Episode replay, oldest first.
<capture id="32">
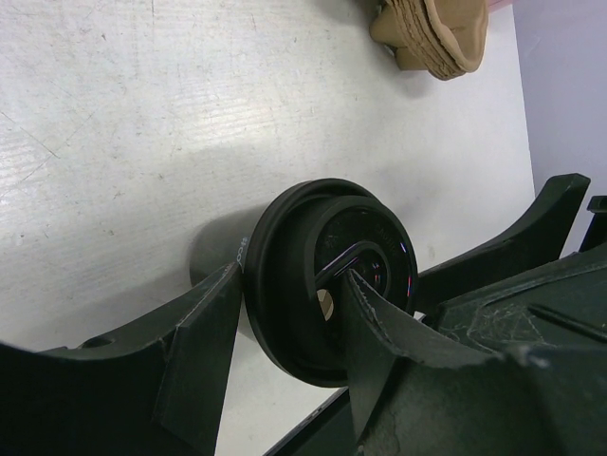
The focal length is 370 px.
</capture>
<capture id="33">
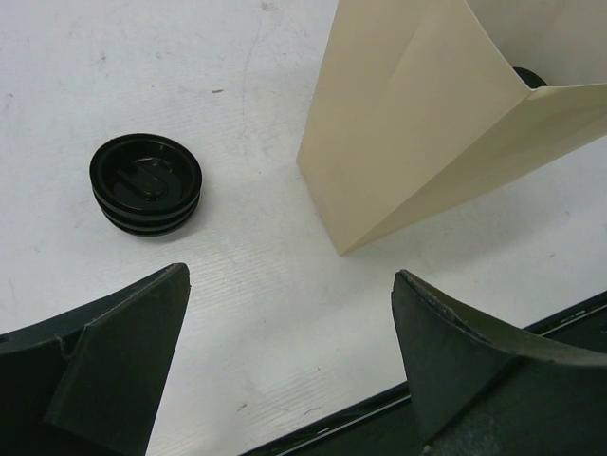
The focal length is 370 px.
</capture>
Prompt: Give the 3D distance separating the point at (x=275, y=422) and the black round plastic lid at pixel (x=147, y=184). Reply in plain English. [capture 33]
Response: roughly 242 millimeters

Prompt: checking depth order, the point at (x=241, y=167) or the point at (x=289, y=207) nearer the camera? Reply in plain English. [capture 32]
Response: The point at (x=289, y=207), by the look of it.

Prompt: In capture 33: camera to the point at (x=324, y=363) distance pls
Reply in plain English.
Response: Approximately 350 millimeters.

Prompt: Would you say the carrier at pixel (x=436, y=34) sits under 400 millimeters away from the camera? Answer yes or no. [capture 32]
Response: Yes

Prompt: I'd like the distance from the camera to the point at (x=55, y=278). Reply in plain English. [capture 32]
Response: 173 millimeters from the camera.

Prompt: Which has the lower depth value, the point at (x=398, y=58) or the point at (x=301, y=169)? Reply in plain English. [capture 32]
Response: That would be the point at (x=301, y=169).

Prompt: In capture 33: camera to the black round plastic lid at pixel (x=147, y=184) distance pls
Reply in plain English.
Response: The black round plastic lid at pixel (x=147, y=184) sits about 332 millimeters away.

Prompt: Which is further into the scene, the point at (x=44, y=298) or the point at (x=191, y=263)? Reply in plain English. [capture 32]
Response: Farther: the point at (x=191, y=263)

